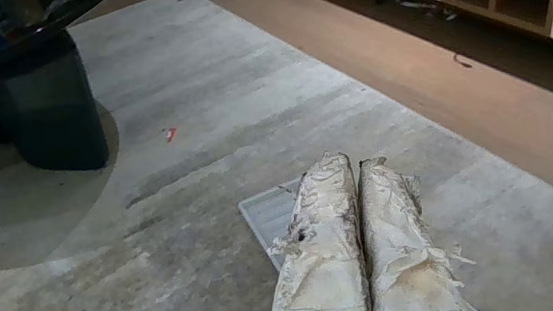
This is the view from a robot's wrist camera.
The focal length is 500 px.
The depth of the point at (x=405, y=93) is 137.7 centimeters.
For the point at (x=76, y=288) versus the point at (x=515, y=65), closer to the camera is the point at (x=76, y=288).
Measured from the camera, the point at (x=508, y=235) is 91.9 centimeters away.
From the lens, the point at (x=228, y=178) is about 119.6 centimeters away.
